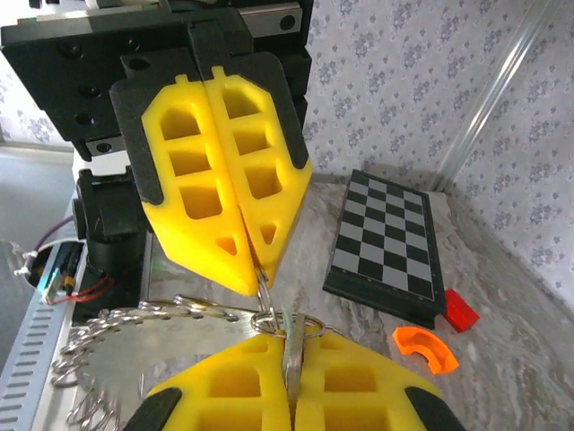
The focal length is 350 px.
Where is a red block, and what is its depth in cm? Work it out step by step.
Pixel: (461, 316)
Endpoints: (446, 320), (465, 302)
Size in pixels = sqrt((465 - 446)^2 + (320 - 302)^2) = 26 px
Real size ≈ 3.9 cm
Distance from the camera = focal length * real size / size in pixels = 350 * 3.9 / 26 = 52.5 cm
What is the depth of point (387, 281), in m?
0.526
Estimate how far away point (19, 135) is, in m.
0.644
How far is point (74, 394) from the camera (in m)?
0.346
